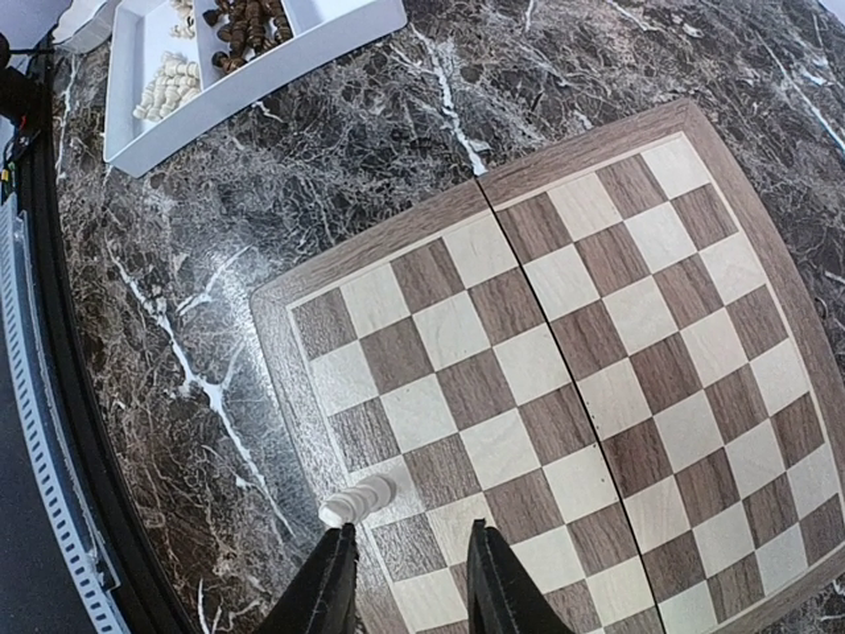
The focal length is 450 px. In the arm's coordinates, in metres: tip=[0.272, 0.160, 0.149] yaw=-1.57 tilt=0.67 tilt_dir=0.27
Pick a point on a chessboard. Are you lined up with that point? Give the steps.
Chessboard: at (585, 363)
Spot straight below the gripper: (462, 475)
Gap right in the image ≈ 0.059 m
Gap up in the image ≈ 0.051 m
Image right, in the arm's axes = (cos(yaw), sin(yaw)) = (cos(-1.57), sin(-1.57)) = (0.001, -1.000)
Image up, in the arm's axes = (-sin(yaw), cos(yaw)) = (1.000, 0.001)
Move = gap right · image right + gap up · image up = 0.059 · (0.001, -1.000) + 0.051 · (1.000, 0.001) = (0.051, -0.059) m
Target = tip + move = (0.272, 0.160) + (0.051, -0.059) = (0.323, 0.101) m
Distance to move = √(0.051² + (-0.059)²) = 0.078 m
Lined up (within 0.02 m)? 0.078 ≥ 0.02, so no
